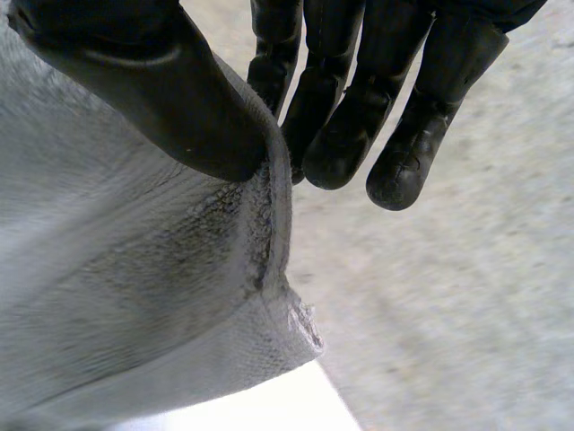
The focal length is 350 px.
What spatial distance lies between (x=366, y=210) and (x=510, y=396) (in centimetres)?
32.7

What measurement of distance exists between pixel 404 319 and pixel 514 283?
160 mm

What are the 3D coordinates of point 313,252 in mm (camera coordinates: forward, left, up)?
(614, -51, -69)

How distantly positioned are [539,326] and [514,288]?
56 mm

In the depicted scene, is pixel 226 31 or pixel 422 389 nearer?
pixel 422 389

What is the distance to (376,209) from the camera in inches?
22.32

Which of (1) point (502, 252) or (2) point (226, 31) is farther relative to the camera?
(2) point (226, 31)

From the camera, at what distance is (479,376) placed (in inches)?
19.73

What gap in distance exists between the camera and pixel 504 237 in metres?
0.489

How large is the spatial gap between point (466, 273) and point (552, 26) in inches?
13.79

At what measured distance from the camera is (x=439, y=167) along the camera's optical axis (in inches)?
20.73

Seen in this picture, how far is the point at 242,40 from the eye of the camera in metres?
0.681

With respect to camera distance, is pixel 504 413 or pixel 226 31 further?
pixel 226 31

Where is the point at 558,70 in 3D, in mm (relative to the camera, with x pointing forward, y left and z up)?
(463, -363, 188)

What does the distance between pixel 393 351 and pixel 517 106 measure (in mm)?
401

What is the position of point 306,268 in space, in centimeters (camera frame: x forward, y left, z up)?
(62.0, -3.9, -9.7)

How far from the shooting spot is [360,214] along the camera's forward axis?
0.578 meters

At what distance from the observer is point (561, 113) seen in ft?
1.512

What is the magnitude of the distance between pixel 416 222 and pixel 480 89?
0.690ft

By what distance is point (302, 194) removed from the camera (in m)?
0.625

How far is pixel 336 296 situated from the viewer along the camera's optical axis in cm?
59.5
